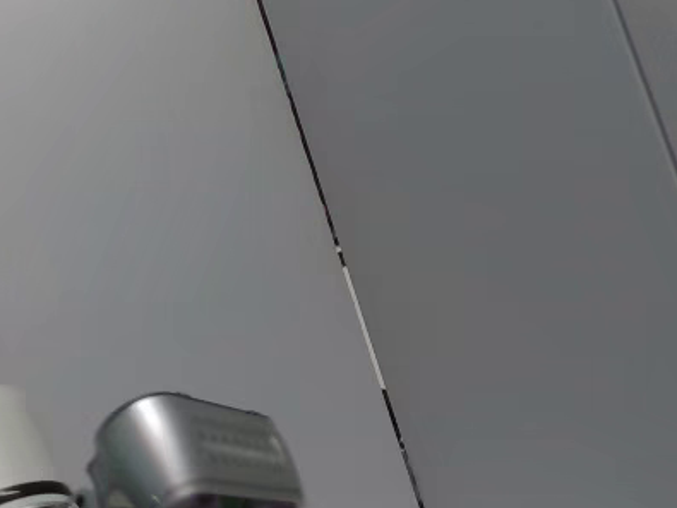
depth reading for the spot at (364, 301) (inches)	37.9
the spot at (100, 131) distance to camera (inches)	36.5
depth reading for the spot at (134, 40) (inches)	37.8
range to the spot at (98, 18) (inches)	37.4
